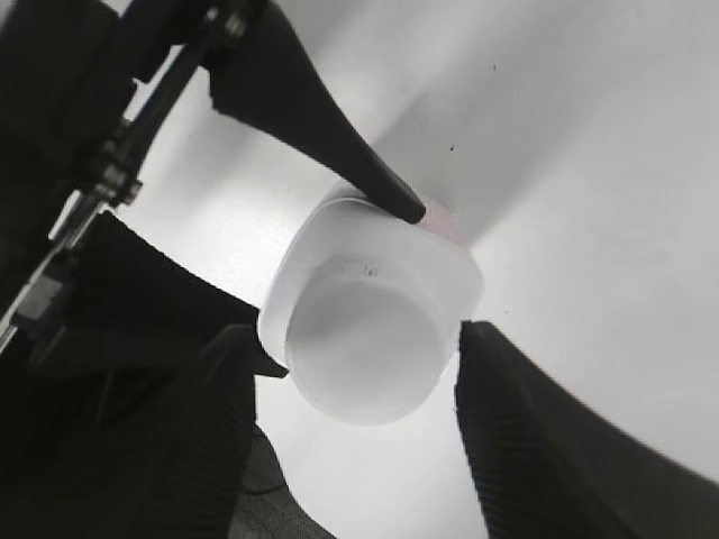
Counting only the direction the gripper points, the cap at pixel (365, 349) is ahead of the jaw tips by 1 cm.
